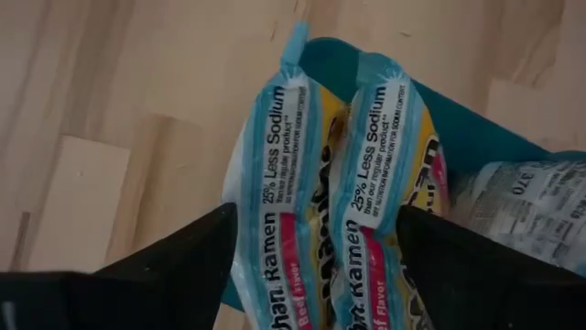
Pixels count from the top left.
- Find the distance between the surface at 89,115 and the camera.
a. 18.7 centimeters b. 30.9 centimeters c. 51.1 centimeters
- a
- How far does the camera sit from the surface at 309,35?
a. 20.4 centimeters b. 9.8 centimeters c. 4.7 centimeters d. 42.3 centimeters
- a
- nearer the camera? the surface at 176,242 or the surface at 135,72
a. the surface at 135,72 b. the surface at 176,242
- b
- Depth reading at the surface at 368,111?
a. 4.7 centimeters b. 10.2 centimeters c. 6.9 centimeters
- b
